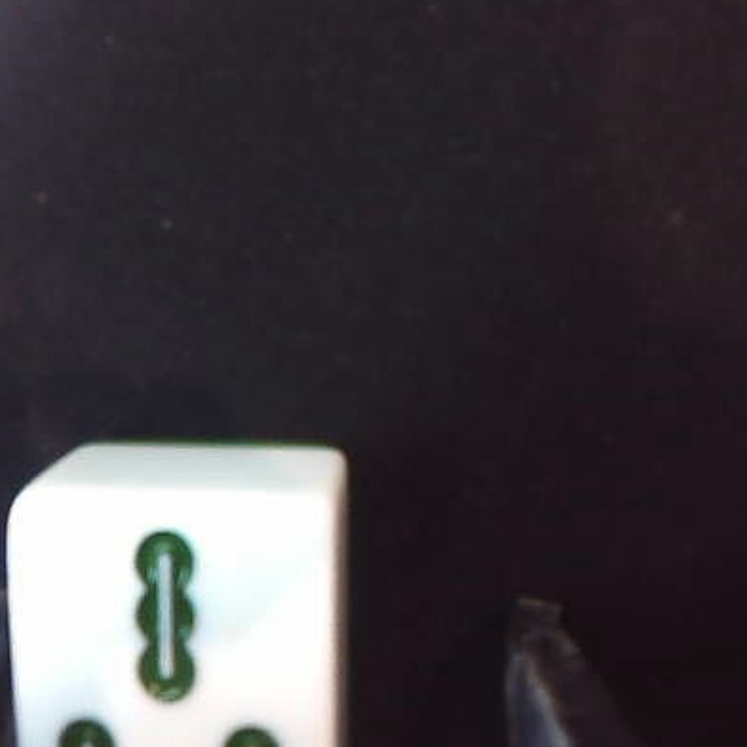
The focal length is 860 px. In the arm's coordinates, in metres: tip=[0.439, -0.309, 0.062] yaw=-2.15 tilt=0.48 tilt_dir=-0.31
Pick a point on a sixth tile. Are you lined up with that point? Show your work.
Sixth tile: pixel (177, 601)
Going straight down, the gripper lands at: (258, 642)
Gap right in the image ~ -0.006 m
Gap up in the image ~ 0.008 m
Image right, in the arm's axes = (cos(yaw), sin(yaw)) = (cos(-2.15), sin(-2.15)) = (-0.547, -0.837)
Image up, in the arm's axes = (-sin(yaw), cos(yaw)) = (0.837, -0.547)
Move = gap right * image right + gap up * image up = -0.006 * (-0.547, -0.837) + 0.008 * (0.837, -0.547) = (0.010, 0.001) m
New position = tip + move = (0.439, -0.309) + (0.010, 0.001) = (0.449, -0.308) m
Length of the move = sqrt(0.010**2 + 0.001**2) = 0.010 m
Lined up (within 0.02 m)? 0.010 < 0.02, so yes
